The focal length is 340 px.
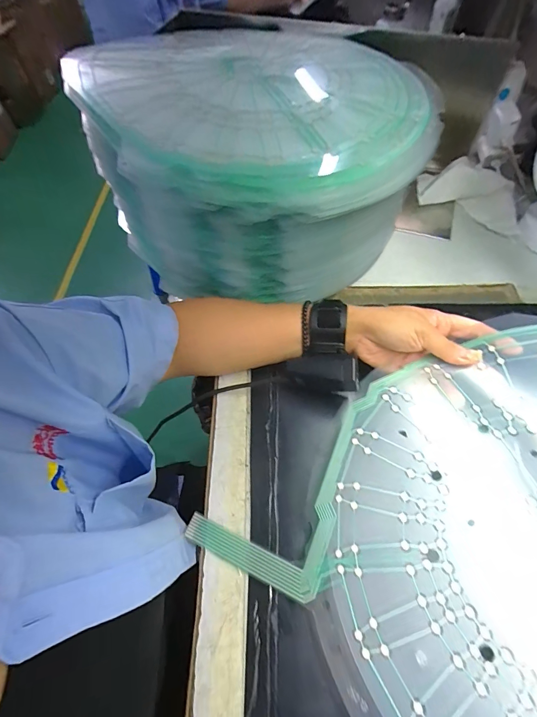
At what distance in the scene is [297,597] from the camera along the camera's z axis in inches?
10.38

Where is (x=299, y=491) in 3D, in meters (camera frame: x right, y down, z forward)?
(0.029, 0.121, 0.309)

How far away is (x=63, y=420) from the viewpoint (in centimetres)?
22.2

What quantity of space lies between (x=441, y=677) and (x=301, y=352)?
0.27 metres

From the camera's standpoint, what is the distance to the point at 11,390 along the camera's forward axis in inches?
7.79

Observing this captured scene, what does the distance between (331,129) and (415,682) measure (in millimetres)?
446

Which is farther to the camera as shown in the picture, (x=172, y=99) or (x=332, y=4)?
(x=332, y=4)

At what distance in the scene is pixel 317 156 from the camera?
30.7cm

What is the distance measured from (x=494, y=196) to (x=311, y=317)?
384 mm

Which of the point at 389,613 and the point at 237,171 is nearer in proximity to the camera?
the point at 389,613

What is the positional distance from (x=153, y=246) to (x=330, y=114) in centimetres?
24.2

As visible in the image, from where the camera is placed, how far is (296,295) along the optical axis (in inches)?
16.27

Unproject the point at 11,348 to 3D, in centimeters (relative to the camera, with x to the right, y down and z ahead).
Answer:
(-15.6, -0.6, 20.6)

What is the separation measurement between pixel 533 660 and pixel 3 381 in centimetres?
36.7

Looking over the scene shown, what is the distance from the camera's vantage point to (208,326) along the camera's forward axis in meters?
0.34

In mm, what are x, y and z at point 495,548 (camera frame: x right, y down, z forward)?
(165, 138, 246)

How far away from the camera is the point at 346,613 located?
25.1cm

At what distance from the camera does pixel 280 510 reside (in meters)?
0.31

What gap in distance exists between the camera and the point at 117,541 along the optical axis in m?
0.21

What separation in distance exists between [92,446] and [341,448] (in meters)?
0.21

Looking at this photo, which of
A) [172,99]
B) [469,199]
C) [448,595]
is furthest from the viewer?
[469,199]

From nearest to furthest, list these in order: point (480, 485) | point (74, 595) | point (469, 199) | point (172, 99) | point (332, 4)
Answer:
point (74, 595)
point (480, 485)
point (172, 99)
point (469, 199)
point (332, 4)
